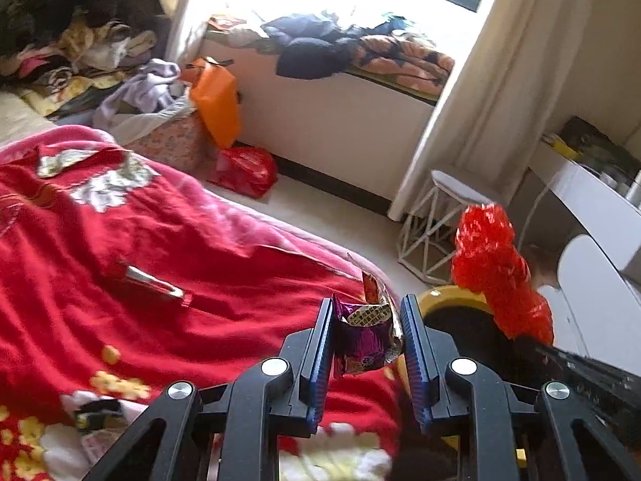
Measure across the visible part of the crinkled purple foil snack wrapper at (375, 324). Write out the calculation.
True size: about 2.3 cm
Edges: (333, 326), (399, 324)
Size in pixels = sqrt((399 - 333)^2 + (326 - 324)^2) = 66 px
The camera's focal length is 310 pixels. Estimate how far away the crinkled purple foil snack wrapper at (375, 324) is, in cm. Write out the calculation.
Distance = focal length * true size / size in pixels = 310 * 2.3 / 66 = 10.8 cm
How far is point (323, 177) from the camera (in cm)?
168.6
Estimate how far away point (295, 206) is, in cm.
150.9
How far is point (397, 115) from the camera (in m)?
1.433
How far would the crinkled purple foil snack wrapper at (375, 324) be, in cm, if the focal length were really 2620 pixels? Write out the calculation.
Distance = focal length * true size / size in pixels = 2620 * 2.3 / 66 = 91.3 cm
